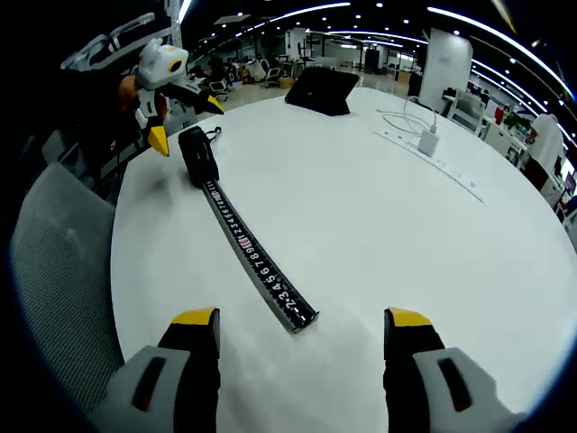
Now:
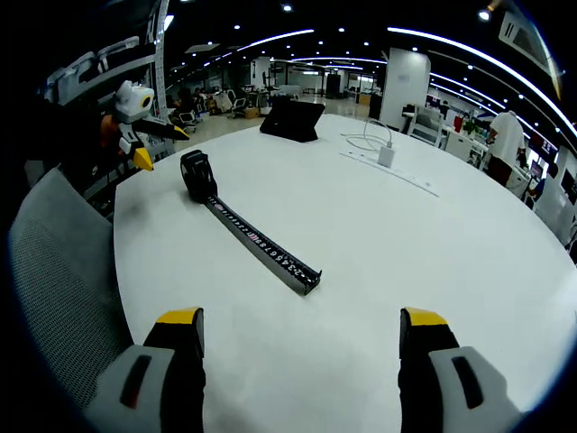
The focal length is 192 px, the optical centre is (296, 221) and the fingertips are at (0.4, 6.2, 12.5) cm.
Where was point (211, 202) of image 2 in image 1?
[209, 188]
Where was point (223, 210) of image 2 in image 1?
[219, 200]
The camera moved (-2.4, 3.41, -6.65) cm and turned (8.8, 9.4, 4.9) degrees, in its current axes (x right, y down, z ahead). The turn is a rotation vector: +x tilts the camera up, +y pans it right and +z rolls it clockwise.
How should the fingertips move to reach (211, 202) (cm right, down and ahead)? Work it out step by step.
Same point in image 1: (209, 188)
Lens distortion: small
Without the rotation = (209, 188) rotated by (-8.8, -9.4, -4.9) degrees = (167, 226)
Parallax in x = 167 - 211 = -44 px
Pixels from centre = 167 - 296 = -129 px
Depth = (focal length * move right - pixels from centre * move ahead) / parallax = (192 * (-2.4) - (-129) * (-6.65)) / (-44) = (-460.8 - 857.85) / (-44) = -1318.65 / (-44) = 30.0 cm
Right of the camera ~ -14.3 cm
Down from the camera ~ -3.2 cm
Offset = (right, down, depth) - fingertips = (-14.3, -3.2, 30.0) - (0.4, 6.2, 12.5) = (-14.7, -9.4, 17.5) cm
Between the fingers? no
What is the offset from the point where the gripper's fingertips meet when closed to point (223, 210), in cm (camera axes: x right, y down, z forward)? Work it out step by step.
Same point in image 1: (219, 200)
Lens distortion: small
Without the rotation = (219, 200) rotated by (-8.8, -9.4, -4.9) degrees = (179, 238)
Parallax in x = 179 - 223 = -44 px
Pixels from centre = 179 - 296 = -117 px
Depth = (focal length * move right - pixels from centre * move ahead) / parallax = (192 * (-2.4) - (-117) * (-6.65)) / (-44) = (-460.8 - 778.05) / (-44) = -1238.85 / (-44) = 28.2 cm
Right of the camera ~ -11.3 cm
Down from the camera ~ -1.7 cm
Offset = (right, down, depth) - fingertips = (-11.3, -1.7, 28.2) - (0.4, 6.2, 12.5) = (-11.7, -7.9, 15.7) cm
Between the fingers? no
